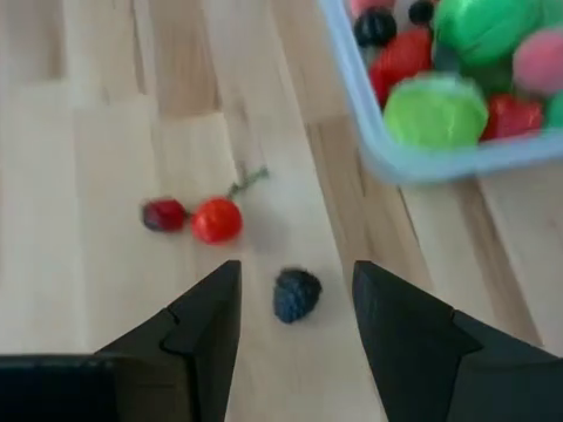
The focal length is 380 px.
The range from the camera to point x=462, y=163 is 154 millimeters.
Relative to the camera, the dark berry at x=297, y=294 sits at a depth of 175 millimeters.
Point x=404, y=312 sits 76 millimeters from the camera.
Straight-line distance, point x=187, y=246 to the dark berry at x=297, y=294: 67 millimeters.
In camera coordinates, point x=467, y=270 has a depth of 200 millimeters.
